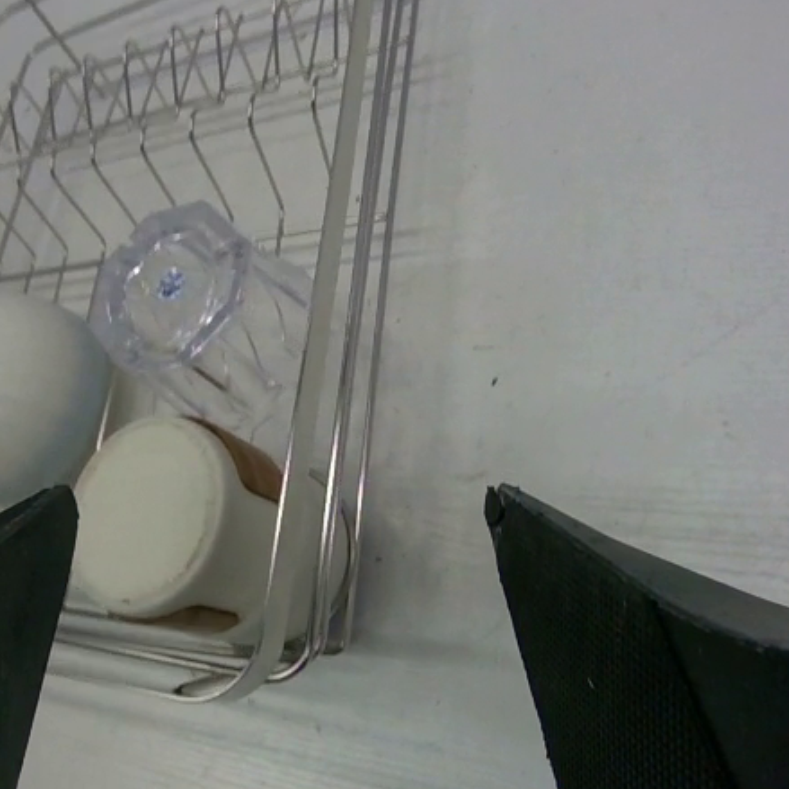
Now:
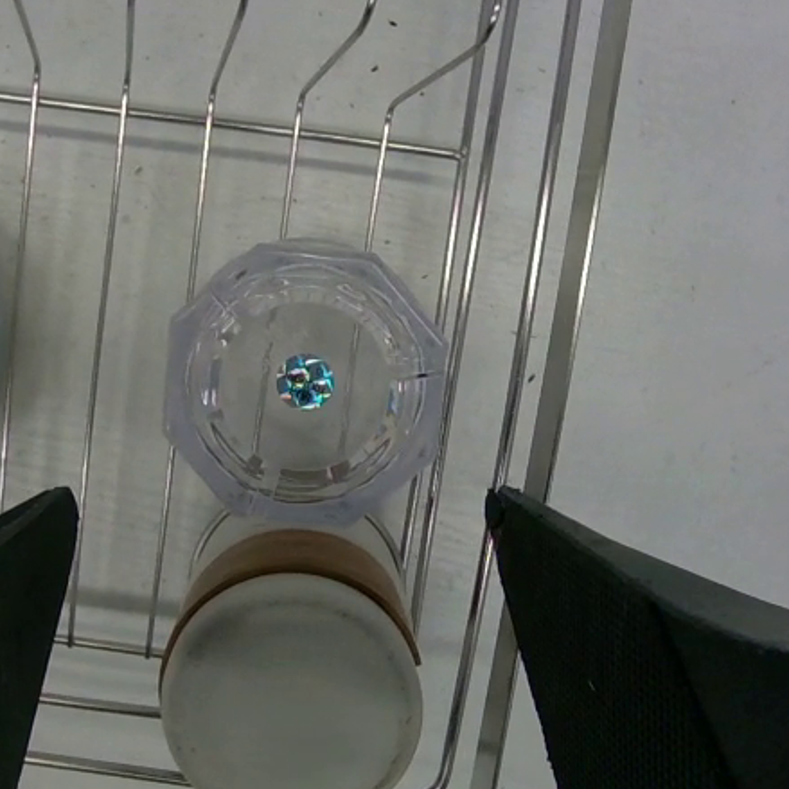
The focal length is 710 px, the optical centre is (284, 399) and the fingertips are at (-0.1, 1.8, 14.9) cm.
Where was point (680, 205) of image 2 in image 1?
[608, 221]
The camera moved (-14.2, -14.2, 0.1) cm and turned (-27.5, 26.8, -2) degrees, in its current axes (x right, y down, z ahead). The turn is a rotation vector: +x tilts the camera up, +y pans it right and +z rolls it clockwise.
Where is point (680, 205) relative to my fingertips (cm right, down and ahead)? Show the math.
Same point in image 1: (608, 221)
Lens distortion: small
With the camera's turn undone = (608, 221) rotated by (27.5, -26.8, 2) degrees = (298, -177)
Parallax in x = 298 - 680 = -382 px
Pixels from centre = 298 - 284 = 14 px
Depth = (focal length * move right - pixels from centre * move ahead) / parallax = (710 * (-14.2) - 14 * 0.1) / (-382) = (-10082 - 1.4) / (-382) = -10083.4 / (-382) = 26.4 cm
Right of the camera ~ 14.9 cm
Down from the camera ~ -7.3 cm
Offset = (right, down, depth) - fingertips = (14.9, -7.3, 26.4) - (-0.1, 1.8, 14.9) = (15.0, -9.1, 11.5) cm
Between the fingers? no
